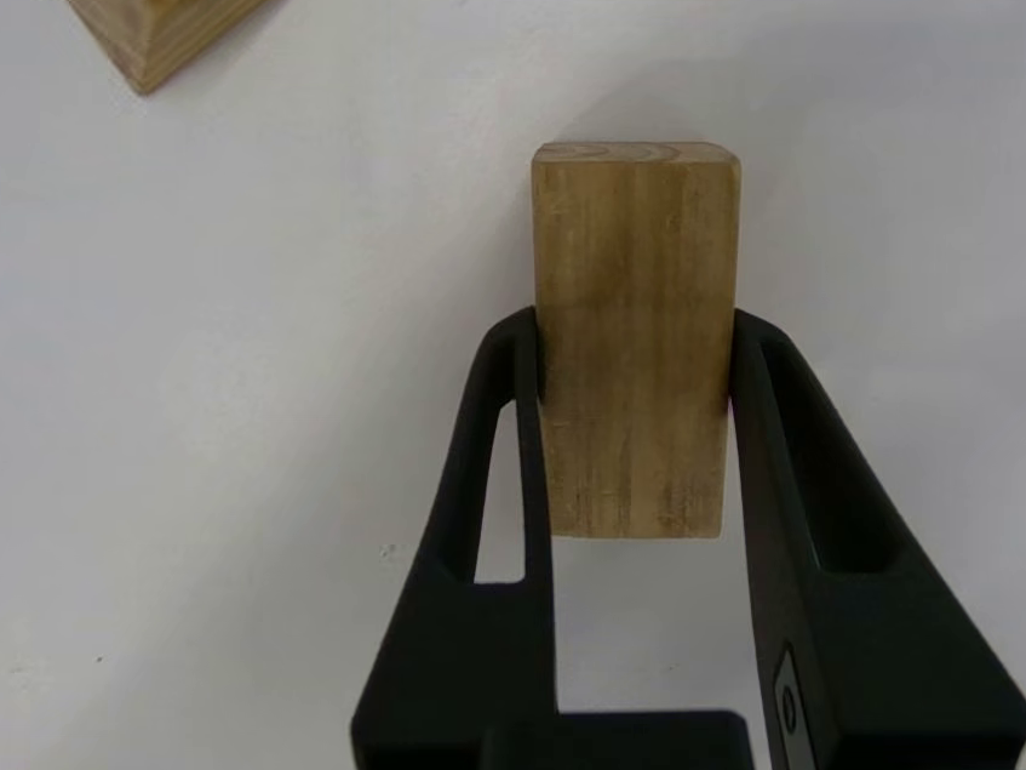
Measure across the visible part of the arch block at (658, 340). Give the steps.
Real span: about 2.8 cm
Endpoints: (538, 337), (731, 342)
Apparent span = sqrt((731 - 538)^2 + (342 - 337)^2) = 193 px
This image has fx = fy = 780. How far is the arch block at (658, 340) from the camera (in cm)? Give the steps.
Depth = focal length * real span / apparent span = 780 * 2.8 / 193 = 11.3 cm
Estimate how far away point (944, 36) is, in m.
0.125
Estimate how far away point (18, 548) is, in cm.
17.5
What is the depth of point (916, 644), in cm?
6.8
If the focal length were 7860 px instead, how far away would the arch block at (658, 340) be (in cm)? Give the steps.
Depth = focal length * real span / apparent span = 7860 * 2.8 / 193 = 114.0 cm
